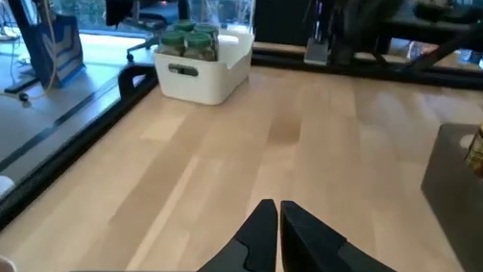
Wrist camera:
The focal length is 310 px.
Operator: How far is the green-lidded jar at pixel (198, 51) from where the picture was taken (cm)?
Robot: 51.0 cm.
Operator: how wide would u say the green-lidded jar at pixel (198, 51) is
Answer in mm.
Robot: 41 mm.
